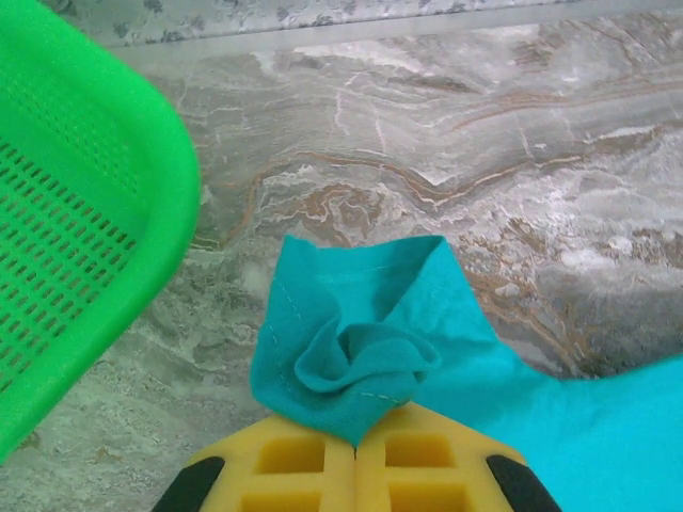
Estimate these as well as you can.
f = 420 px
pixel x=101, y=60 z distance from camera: 6.7 in
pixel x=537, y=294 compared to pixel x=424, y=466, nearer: Pixel x=424, y=466
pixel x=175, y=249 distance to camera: 6.0 in
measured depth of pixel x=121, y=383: 8.8 in
